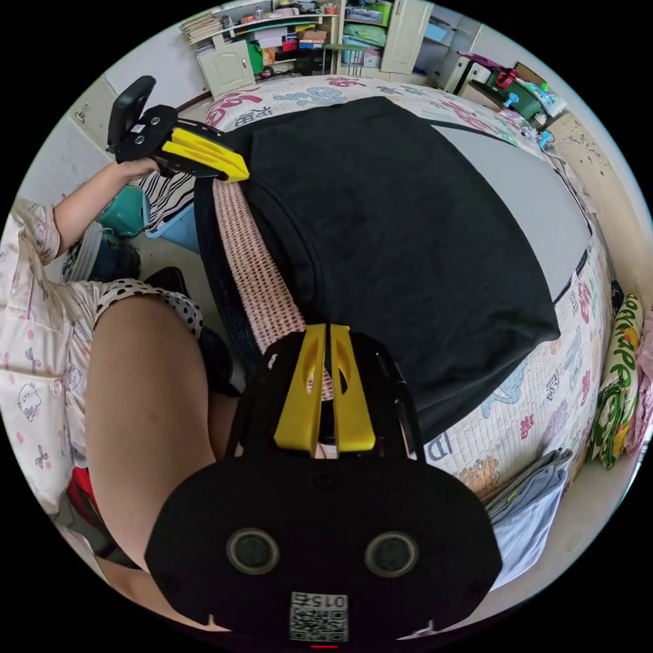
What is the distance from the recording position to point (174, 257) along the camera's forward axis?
3.555ft

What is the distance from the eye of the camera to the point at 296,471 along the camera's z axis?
0.047 m

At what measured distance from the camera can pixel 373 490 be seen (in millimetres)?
43
